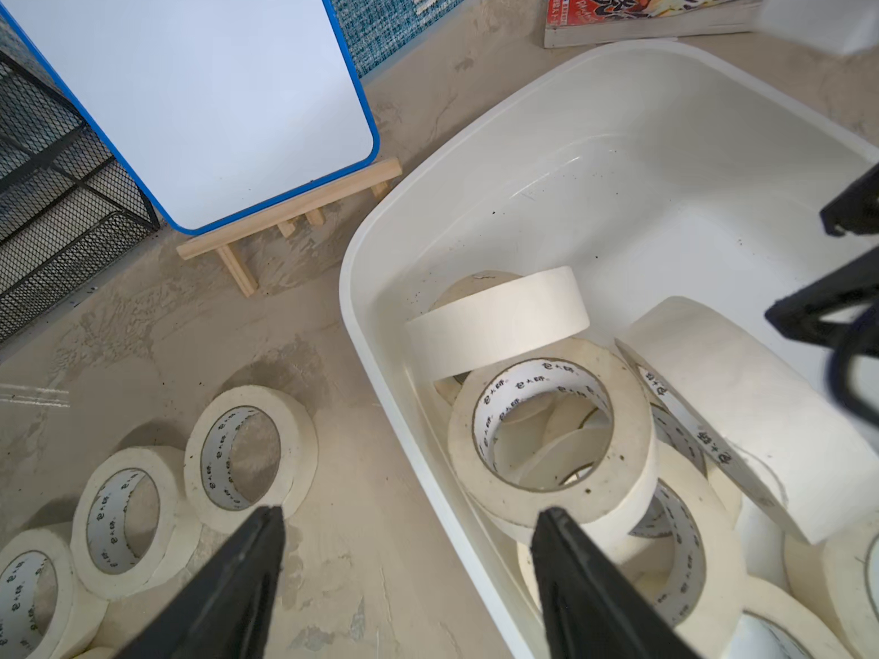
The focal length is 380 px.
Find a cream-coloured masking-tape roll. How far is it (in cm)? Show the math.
Pixel: (119, 573)
Edge pixels: (72, 536), (191, 507)
Span in the image = sqrt((191 - 72)^2 + (536 - 507)^2) = 122 px
Physical span ≈ 11.4 cm
Depth = focal length * physical span / span in the image = 380 * 11.4 / 122 = 35.5 cm
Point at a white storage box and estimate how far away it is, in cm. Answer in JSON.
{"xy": [648, 172], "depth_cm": 34.0}
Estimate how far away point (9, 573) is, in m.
0.349
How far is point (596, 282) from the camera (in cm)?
32.4
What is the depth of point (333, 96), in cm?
29.0
